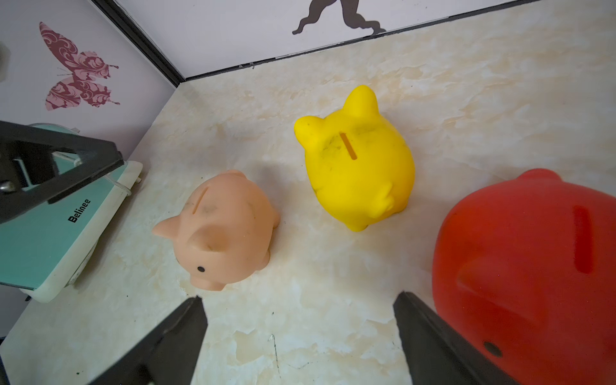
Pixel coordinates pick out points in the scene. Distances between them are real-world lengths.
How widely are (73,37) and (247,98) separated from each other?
452 mm

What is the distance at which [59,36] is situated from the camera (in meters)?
0.496

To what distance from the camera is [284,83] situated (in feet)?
1.490

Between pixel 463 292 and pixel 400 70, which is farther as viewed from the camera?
pixel 400 70

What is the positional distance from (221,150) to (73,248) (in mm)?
305

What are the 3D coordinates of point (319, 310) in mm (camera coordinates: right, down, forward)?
(20, 123, 228)

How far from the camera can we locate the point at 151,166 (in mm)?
518

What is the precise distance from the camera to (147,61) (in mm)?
655

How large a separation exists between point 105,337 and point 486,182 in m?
0.544

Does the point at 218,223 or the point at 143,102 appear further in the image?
the point at 143,102

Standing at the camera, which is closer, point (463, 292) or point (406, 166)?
point (463, 292)

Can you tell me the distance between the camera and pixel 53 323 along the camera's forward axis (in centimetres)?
39.4

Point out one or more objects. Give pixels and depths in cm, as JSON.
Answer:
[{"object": "red piggy bank", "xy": [527, 266], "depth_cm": 10.5}]

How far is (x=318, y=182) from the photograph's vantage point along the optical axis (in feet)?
0.664

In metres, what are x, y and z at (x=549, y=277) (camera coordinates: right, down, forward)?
(0.116, 0.040, 0.100)

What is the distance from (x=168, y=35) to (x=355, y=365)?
0.800 meters

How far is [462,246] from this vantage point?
13.3cm

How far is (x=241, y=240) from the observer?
0.217 m
